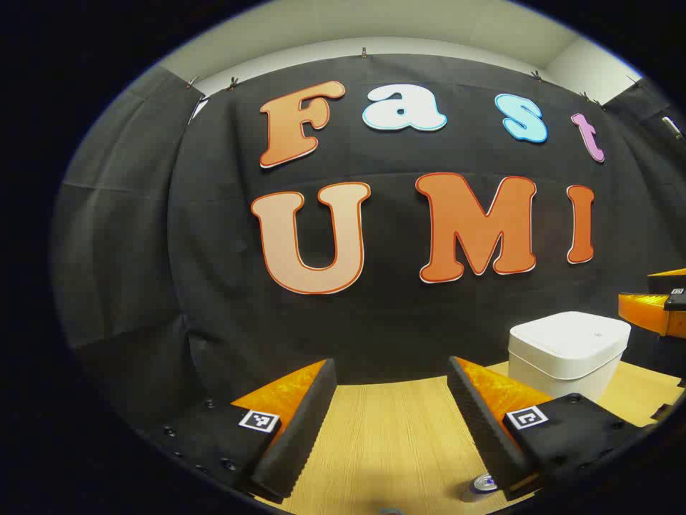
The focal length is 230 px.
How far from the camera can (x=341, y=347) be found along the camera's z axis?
61.3cm

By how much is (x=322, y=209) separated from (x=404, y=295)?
34.2 cm

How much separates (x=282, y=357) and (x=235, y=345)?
0.17 meters

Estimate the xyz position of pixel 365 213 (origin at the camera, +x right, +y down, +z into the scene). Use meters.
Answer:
(0.057, -0.131, 0.589)

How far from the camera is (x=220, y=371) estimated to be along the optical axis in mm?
614

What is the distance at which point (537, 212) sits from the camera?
456 millimetres

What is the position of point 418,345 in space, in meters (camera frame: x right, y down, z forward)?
(0.206, 0.284, 0.580)

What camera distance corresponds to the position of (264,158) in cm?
60.9

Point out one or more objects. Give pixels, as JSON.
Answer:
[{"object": "can", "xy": [483, 484]}, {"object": "wooden table", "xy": [385, 443]}, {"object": "black cloth wall", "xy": [141, 286]}, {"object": "white bin", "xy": [567, 354]}]

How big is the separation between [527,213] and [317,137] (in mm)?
642

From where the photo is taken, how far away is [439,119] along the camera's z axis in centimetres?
49.0

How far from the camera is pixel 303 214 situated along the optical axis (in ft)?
2.02

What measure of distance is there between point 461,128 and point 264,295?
2.591 feet

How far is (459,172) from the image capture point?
0.51m

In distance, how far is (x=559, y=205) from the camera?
0.43 metres

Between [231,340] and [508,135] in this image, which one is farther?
[231,340]
